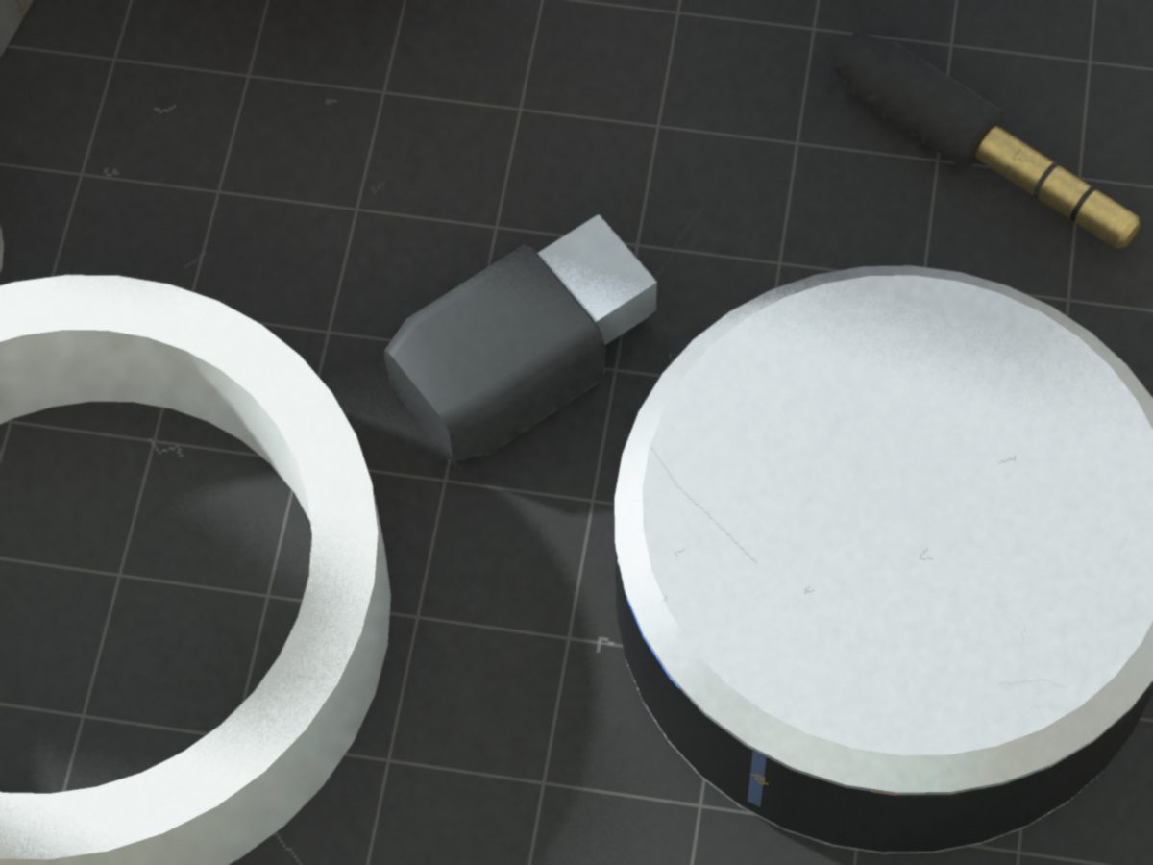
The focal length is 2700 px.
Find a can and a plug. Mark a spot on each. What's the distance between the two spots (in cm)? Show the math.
Can: at (892, 557), depth ≈ 38.7 cm
Plug: at (518, 339), depth ≈ 42.4 cm
Difference in the image plane ≈ 6.3 cm
Depth difference = 42.4 − 38.7 = 3.7 cm
Straight-line distance = √(difference in the image plane² + depth difference²) = √(6.3² + 3.7²) = 7.3 cm
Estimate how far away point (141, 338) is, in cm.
41.9
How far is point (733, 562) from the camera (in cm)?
38.7
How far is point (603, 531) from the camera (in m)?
0.428
